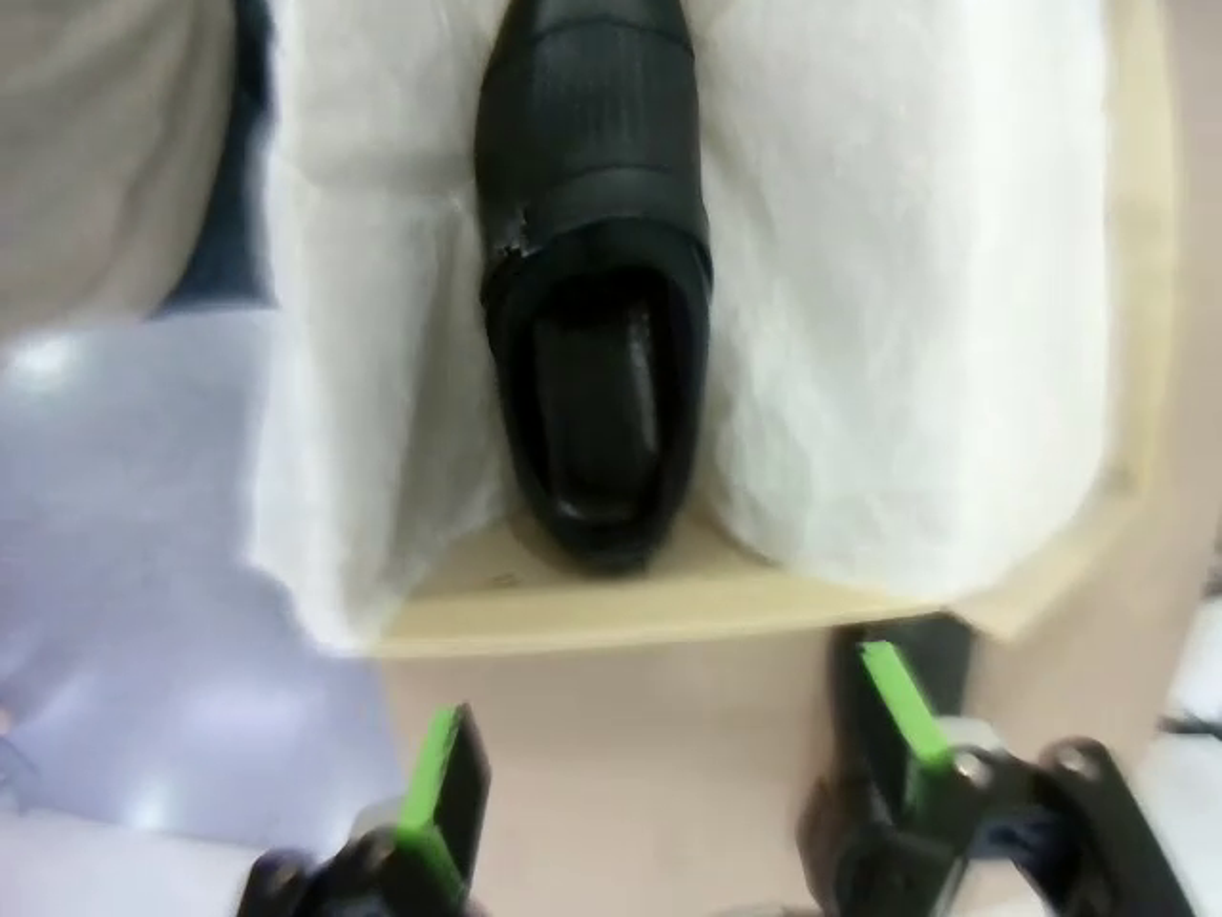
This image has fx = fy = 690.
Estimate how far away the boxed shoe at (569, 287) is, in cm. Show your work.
True size ≈ 7.5 cm
Edges: (481, 291), (710, 281)
Size in pixels = sqrt((710 - 481)^2 + (291 - 281)^2) = 229 px
Distance = focal length * true size / size in pixels = 690 * 7.5 / 229 = 22.6 cm
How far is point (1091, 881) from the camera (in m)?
0.065
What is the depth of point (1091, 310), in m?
0.284
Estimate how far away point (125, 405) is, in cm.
108.0
